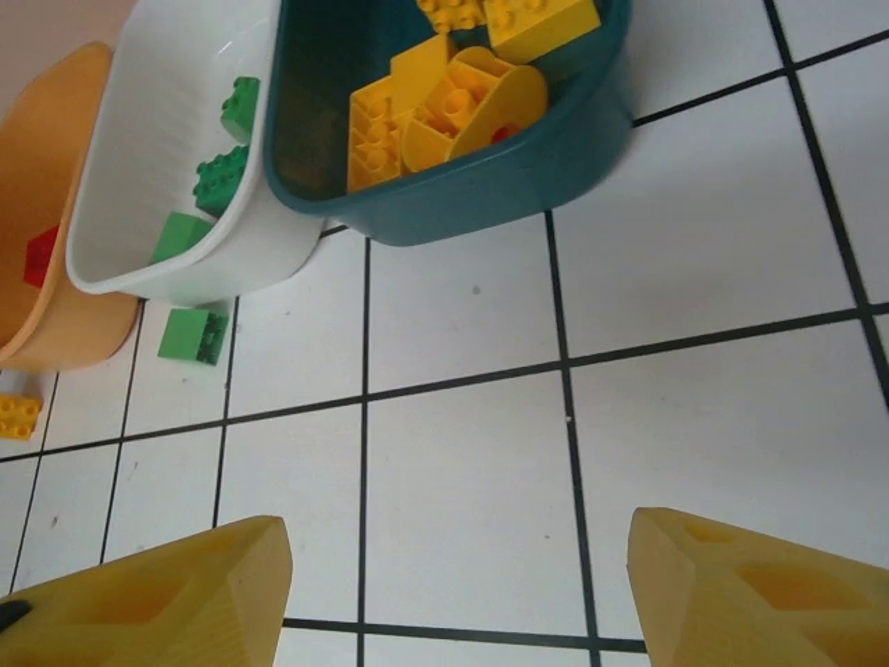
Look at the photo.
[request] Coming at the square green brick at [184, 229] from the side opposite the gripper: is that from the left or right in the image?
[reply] left
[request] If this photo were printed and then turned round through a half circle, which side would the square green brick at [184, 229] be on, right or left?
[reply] right
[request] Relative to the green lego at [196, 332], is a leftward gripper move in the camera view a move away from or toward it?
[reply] toward
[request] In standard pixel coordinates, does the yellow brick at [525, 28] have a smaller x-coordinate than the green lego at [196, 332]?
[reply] no
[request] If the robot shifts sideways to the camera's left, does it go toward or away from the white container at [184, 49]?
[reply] toward
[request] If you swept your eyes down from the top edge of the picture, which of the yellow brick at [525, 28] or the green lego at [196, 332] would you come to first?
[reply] the yellow brick
